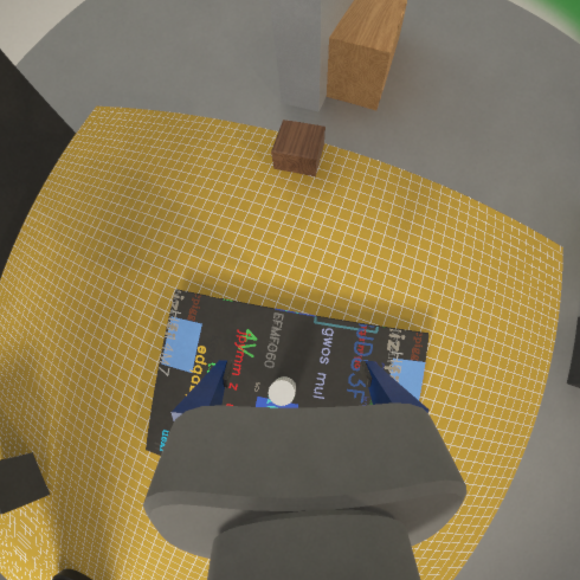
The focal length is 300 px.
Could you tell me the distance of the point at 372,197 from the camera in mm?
231

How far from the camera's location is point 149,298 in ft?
0.73

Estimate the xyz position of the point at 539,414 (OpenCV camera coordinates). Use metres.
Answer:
(1.126, 0.582, 0.952)

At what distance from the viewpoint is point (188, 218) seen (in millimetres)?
236

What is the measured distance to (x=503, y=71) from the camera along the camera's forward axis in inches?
53.46

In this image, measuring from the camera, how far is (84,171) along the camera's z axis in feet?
0.84

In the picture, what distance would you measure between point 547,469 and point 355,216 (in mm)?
1650

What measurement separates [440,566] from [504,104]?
7.095ft

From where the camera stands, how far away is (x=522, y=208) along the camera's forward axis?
3.757ft

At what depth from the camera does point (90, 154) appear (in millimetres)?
261

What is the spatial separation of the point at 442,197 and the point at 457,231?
33 mm

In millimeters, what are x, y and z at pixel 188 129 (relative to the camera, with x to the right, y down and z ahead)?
(-100, -158, 256)

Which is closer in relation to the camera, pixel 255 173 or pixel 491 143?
pixel 255 173

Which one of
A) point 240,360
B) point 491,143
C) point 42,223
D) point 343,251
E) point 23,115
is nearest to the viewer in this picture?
point 240,360

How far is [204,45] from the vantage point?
1.49 metres

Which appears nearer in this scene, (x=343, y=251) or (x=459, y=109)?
(x=343, y=251)

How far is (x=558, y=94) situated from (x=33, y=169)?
3051mm
